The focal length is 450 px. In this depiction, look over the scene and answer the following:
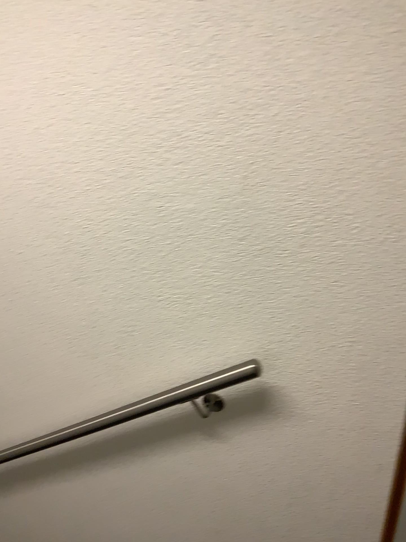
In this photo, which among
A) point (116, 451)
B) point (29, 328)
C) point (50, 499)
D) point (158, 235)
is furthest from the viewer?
point (50, 499)

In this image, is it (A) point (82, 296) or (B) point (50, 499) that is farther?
(B) point (50, 499)

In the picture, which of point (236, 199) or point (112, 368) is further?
point (112, 368)

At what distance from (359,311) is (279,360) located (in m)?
0.23

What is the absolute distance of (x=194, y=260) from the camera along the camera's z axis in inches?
41.1

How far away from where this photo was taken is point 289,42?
811 mm

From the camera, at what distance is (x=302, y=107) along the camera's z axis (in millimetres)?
843

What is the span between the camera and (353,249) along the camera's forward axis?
3.02 ft

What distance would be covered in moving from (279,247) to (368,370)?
35 centimetres

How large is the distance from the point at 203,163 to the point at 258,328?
0.40 meters

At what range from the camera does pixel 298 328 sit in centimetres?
102

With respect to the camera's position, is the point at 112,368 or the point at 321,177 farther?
the point at 112,368

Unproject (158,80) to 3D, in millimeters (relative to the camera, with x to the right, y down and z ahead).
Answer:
(-88, -374, 911)

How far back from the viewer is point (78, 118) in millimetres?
1010

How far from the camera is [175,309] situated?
1.11m

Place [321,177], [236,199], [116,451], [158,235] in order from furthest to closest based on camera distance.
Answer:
[116,451] > [158,235] > [236,199] > [321,177]

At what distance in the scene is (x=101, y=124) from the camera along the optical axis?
3.27ft

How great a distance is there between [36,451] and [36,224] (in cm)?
81

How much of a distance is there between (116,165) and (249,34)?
1.30ft

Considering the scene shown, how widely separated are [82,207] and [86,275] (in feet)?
0.59

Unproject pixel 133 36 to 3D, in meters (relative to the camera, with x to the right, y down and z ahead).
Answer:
(-0.14, -0.46, 0.90)

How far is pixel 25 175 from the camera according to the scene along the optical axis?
1.10 meters

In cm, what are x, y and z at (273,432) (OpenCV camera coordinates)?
(18, 43, 115)
